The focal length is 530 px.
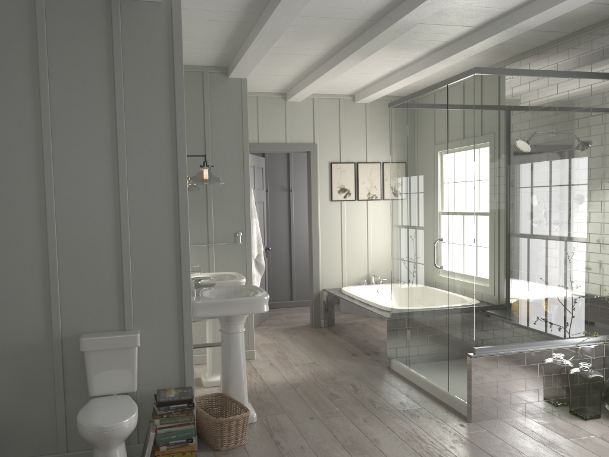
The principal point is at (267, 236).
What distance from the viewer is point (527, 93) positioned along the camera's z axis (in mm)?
3547

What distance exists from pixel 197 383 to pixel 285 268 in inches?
131

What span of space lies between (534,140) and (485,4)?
0.96 meters

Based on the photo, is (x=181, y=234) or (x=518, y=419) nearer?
(x=181, y=234)

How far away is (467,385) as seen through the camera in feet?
11.7

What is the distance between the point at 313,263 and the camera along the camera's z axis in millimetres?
6269

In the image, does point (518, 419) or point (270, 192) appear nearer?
point (518, 419)

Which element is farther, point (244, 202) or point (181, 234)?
point (244, 202)

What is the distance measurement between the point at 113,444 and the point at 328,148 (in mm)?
4431

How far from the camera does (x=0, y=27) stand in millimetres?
2851

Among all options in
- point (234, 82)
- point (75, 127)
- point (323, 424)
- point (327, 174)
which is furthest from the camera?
point (327, 174)

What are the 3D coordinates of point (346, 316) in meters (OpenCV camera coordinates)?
(0.84, 0.85, 5.64)

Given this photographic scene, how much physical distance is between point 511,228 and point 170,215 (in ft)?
7.48

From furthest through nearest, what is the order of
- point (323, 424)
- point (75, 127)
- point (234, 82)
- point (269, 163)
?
point (269, 163)
point (234, 82)
point (323, 424)
point (75, 127)

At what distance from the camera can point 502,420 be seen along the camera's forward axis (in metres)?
3.56

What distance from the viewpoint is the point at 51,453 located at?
3.03 metres

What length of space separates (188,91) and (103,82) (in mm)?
1910

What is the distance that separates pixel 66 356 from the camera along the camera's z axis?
3024mm

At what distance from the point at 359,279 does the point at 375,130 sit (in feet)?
6.00

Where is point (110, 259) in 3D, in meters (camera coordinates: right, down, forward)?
(-0.91, 0.13, 3.05)

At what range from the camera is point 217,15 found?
3555 millimetres

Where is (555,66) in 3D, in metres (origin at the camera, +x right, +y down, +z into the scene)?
(2.36, -1.40, 4.31)

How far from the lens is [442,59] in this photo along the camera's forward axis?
447cm
